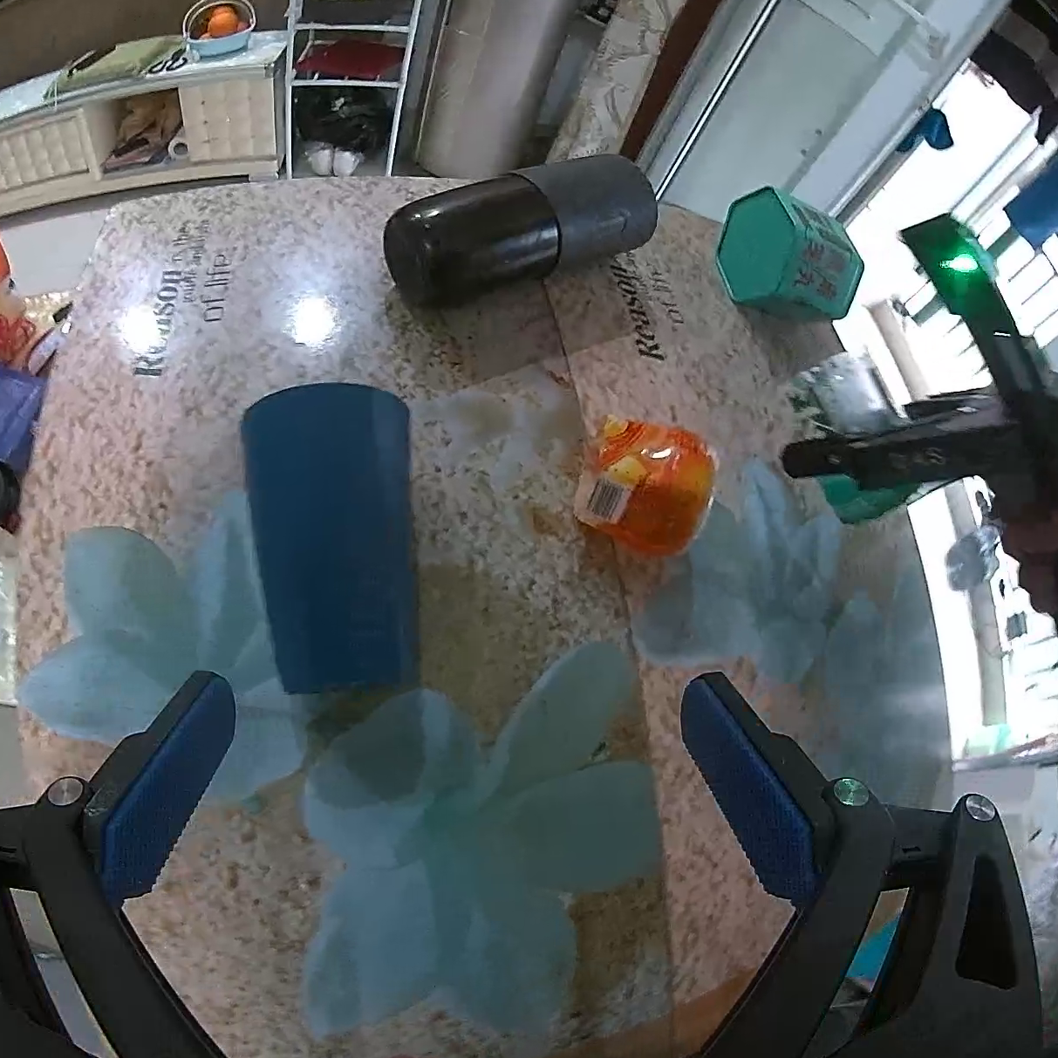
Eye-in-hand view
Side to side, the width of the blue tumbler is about 62 millimeters.
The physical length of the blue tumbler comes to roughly 114 millimeters.
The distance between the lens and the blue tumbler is 194 millimeters.
